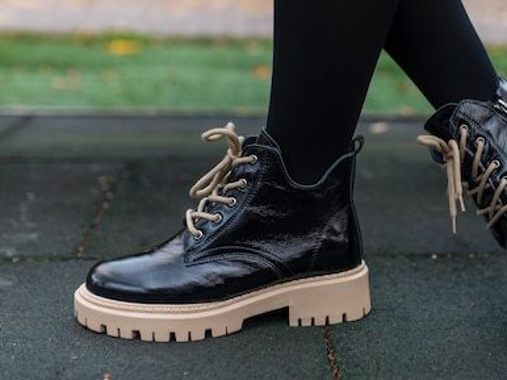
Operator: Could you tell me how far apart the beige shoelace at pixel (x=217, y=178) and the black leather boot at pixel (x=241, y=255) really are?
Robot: 0.08m
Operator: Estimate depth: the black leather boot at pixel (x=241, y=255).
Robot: 1.21m
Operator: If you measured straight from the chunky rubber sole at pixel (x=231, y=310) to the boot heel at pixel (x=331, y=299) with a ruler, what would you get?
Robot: 0.10m
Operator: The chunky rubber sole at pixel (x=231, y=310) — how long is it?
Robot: 0.27m
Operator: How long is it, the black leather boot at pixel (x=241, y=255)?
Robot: 0.28m
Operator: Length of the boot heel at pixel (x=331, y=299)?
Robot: 0.08m
